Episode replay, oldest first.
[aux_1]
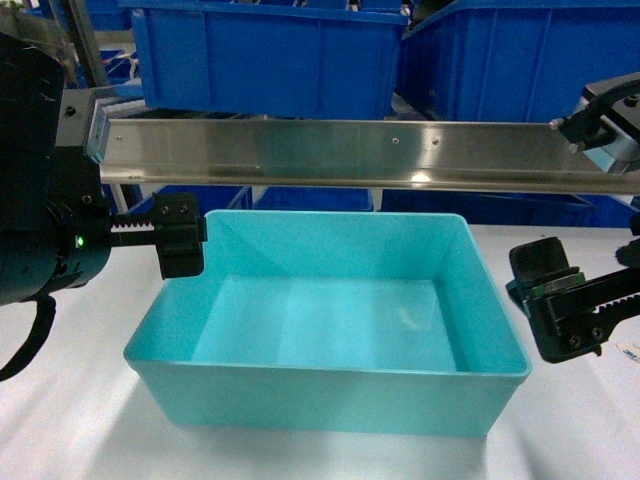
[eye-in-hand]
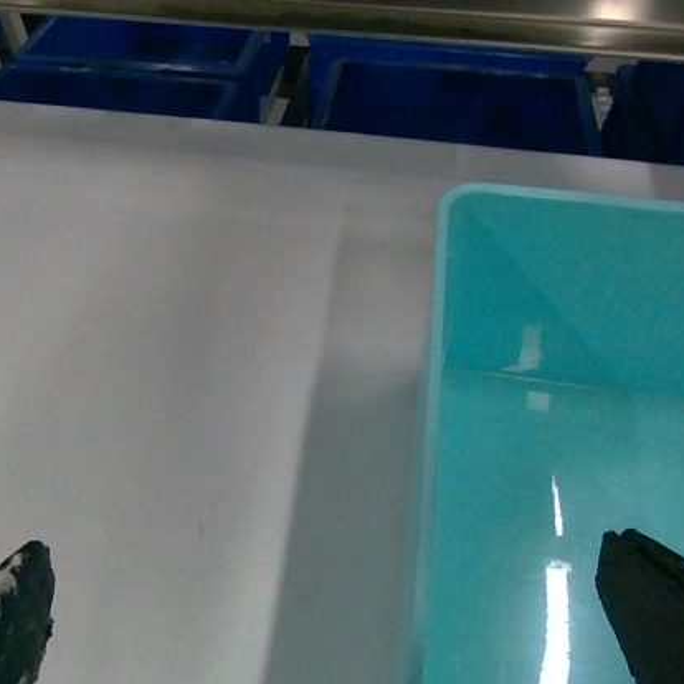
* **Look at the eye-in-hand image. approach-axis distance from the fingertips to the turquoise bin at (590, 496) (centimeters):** 14.0
